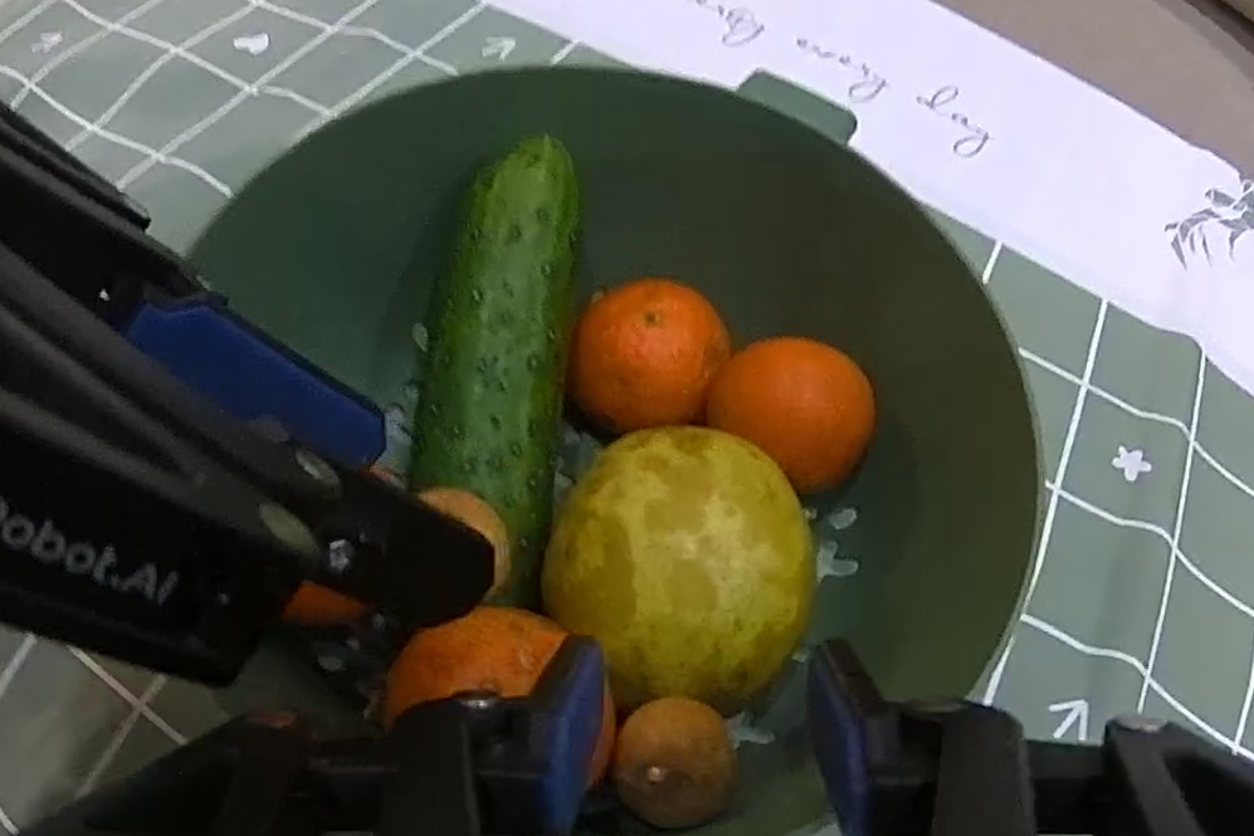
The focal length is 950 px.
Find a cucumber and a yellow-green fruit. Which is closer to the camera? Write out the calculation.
Cucumber: pixel (487, 420), depth ≈ 21.4 cm
Yellow-green fruit: pixel (683, 544), depth ≈ 19.3 cm
Compare the depths: 19.3 < 21.4
Closer: yellow-green fruit
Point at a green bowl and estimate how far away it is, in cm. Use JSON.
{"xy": [718, 192], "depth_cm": 25.2}
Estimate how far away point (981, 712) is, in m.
0.098
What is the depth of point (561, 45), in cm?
36.2
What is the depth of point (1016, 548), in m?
0.187
